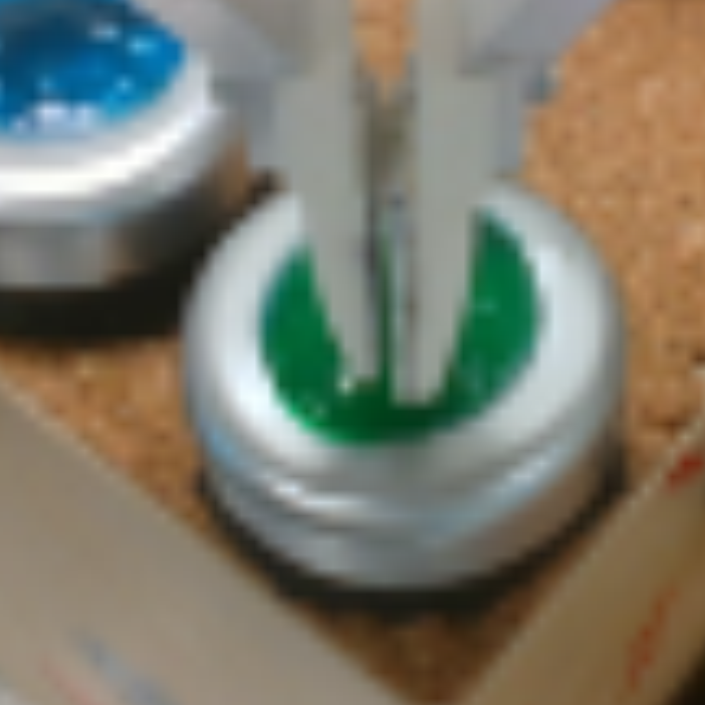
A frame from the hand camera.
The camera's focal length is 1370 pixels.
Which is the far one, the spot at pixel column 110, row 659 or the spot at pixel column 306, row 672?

spot at pixel column 110, row 659

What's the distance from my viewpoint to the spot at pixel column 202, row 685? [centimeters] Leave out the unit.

31.9

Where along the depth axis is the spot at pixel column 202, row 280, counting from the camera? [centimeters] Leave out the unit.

20.9

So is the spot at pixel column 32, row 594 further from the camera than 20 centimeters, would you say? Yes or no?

Yes

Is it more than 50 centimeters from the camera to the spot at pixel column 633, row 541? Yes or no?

No

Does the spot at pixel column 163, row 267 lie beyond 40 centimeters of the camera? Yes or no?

No

